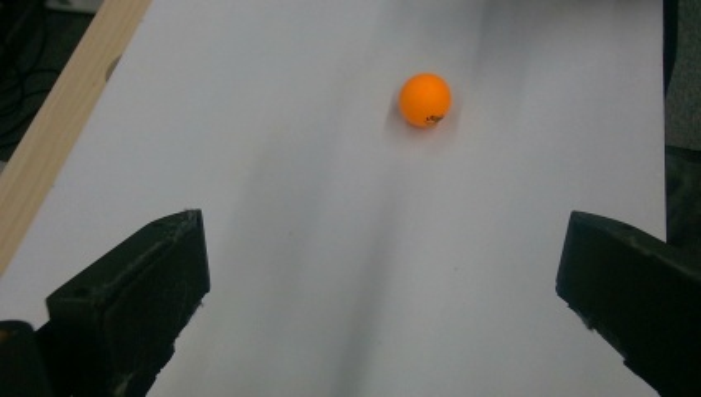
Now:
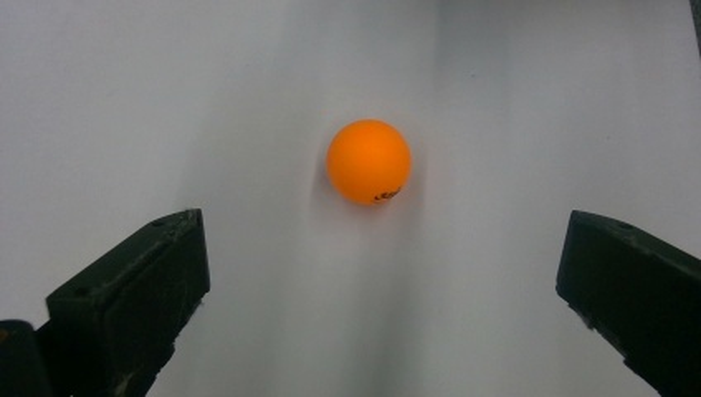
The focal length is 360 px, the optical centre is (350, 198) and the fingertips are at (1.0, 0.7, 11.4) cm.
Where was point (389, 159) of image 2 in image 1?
[438, 95]
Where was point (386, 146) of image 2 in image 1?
[437, 87]
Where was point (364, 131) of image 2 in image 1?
[424, 77]
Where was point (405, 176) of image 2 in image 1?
[447, 109]
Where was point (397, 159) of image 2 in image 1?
[443, 96]
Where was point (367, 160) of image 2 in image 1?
[424, 94]
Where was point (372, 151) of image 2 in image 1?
[428, 88]
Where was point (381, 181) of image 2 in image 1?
[431, 107]
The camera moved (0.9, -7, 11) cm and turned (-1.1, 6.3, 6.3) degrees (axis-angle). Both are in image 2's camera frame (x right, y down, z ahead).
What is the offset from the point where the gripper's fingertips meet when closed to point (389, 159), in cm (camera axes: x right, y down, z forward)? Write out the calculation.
Match in image 1: (438, 95)
Lens distortion: small
Corrected for the turn = (438, 95) rotated by (1.1, -6.3, -6.3) degrees = (386, 83)
Disparity in y = 83 − 159 = -76 px
Pixels from centre = 83 − 198 = -115 px
Depth = (focal length × move down − pixels from centre × move ahead) ÷ disparity = (360 × (-7) − (-115) × 11) ÷ (-76) = (-2520 − (-1265)) ÷ (-76) = -1255 ÷ (-76) = 16.5 cm
Right of the camera = (x − centre x) × depth ÷ focal length = (389 − 350) × 16.5 ÷ 360 = 1.8 cm
Down from the camera = (y − centre y) × depth ÷ focal length = (159 − 198) × 16.5 ÷ 360 = -1.8 cm
From the fingertips = (right, down, depth) − fingertips = (1.8, -1.8, 16.5) − (1.0, 0.7, 11.4) = (0.8, -2.5, 5.1) cm
Would closing now pinch that exact spot? no
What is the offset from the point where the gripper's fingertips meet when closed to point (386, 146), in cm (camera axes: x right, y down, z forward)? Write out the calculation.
Match in image 1: (437, 87)
Lens distortion: small
Corrected for the turn = (437, 87) rotated by (1.1, -6.3, -6.3) degrees = (384, 75)
Disparity in y = 75 − 146 = -71 px
Pixels from centre = 75 − 198 = -123 px
Depth = (focal length × move down − pixels from centre × move ahead) ÷ disparity = (360 × (-7) − (-123) × 11) ÷ (-71) = (-2520 − (-1353)) ÷ (-71) = -1167 ÷ (-71) = 16.4 cm
Right of the camera = (x − centre x) × depth ÷ focal length = (386 − 350) × 16.4 ÷ 360 = 1.6 cm
Down from the camera = (y − centre y) × depth ÷ focal length = (146 − 198) × 16.4 ÷ 360 = -2.4 cm
From the fingertips = (right, down, depth) − fingertips = (1.6, -2.4, 16.4) − (1.0, 0.7, 11.4) = (0.6, -3.1, 5.0) cm
Would closing now pinch that exact spot? no
